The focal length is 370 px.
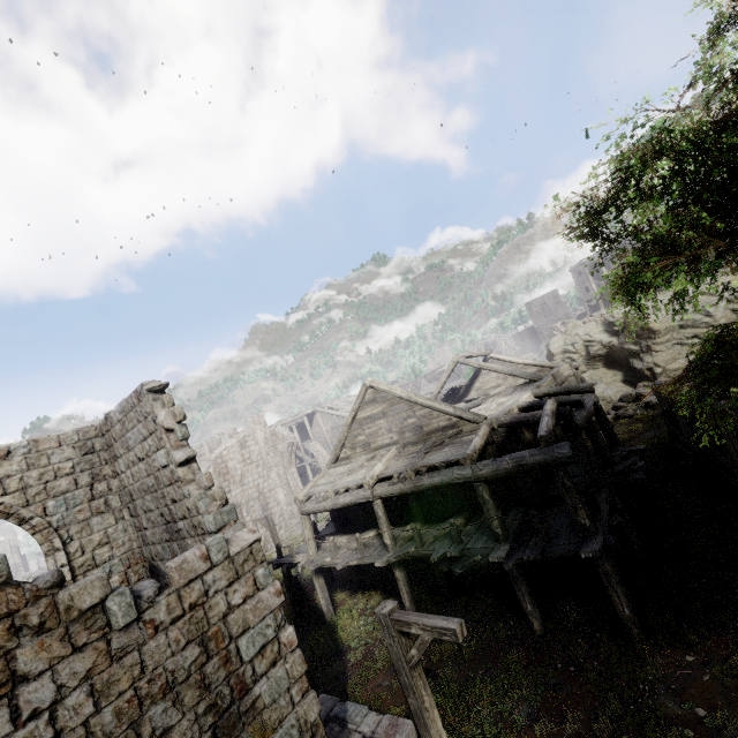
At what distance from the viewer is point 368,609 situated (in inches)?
619

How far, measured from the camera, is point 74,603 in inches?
199

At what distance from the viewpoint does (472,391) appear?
28141mm

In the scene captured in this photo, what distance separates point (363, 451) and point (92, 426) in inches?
406

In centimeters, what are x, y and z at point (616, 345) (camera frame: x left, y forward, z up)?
(-1966, 2933, 188)

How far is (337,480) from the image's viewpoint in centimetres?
1565

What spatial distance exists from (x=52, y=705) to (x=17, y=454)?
7059 millimetres

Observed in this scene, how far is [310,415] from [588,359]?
30.7 m

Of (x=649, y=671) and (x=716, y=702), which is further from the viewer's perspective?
(x=649, y=671)

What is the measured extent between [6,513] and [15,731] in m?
6.36

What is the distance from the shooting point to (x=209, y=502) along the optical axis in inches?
313

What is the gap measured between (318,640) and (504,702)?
28.3 feet

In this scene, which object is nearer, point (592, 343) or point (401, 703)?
point (401, 703)

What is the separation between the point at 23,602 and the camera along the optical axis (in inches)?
188

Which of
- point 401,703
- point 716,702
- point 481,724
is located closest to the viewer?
point 716,702

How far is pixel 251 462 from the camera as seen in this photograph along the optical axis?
3238cm

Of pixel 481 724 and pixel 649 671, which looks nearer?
pixel 649 671

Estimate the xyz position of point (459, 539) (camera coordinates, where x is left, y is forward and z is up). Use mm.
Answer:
(-2892, 11789, -5434)

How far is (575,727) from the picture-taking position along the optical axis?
759cm

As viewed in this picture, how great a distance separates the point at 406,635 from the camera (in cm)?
578

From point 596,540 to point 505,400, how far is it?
340 inches

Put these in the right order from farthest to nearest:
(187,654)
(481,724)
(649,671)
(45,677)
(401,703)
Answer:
1. (401,703)
2. (481,724)
3. (649,671)
4. (187,654)
5. (45,677)

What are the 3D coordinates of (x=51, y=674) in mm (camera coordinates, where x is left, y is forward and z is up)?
(4073, 4730, -3910)
